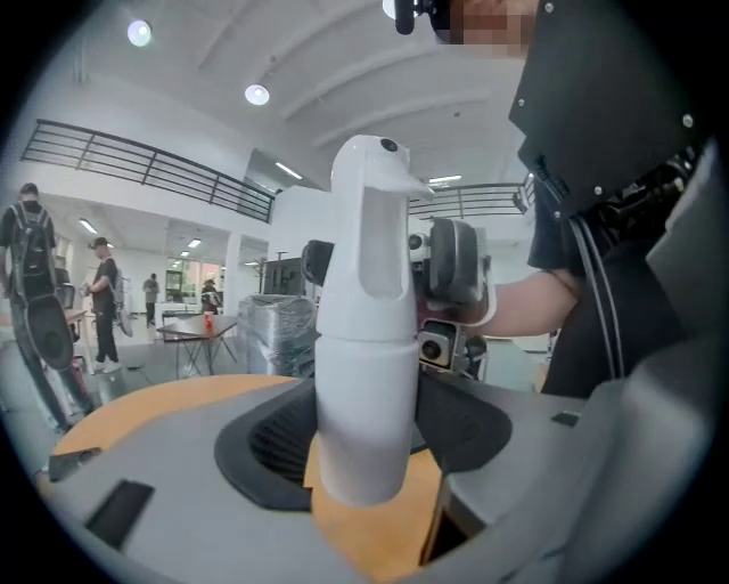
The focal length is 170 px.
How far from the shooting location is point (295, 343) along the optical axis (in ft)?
5.064

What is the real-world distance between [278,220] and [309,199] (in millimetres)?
1332

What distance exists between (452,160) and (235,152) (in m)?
8.022

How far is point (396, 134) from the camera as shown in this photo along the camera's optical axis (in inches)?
196.29

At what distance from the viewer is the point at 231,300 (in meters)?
4.092

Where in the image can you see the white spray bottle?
(365,399)

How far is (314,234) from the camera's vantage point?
3893 mm

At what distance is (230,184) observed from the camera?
3793 mm

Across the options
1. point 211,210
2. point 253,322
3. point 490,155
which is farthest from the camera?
point 490,155

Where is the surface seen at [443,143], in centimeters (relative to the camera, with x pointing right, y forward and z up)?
(299.8, 497.4, 549.2)

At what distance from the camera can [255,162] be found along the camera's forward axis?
5128 millimetres

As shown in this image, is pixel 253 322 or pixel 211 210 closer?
pixel 253 322

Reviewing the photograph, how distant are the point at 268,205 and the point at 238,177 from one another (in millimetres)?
1330

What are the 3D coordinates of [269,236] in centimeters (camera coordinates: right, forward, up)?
(-296.4, 485.8, 162.9)

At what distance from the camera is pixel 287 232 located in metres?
4.410

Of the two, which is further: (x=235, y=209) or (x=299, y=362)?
(x=235, y=209)

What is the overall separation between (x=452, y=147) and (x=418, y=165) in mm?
1714

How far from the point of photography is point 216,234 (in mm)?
4006
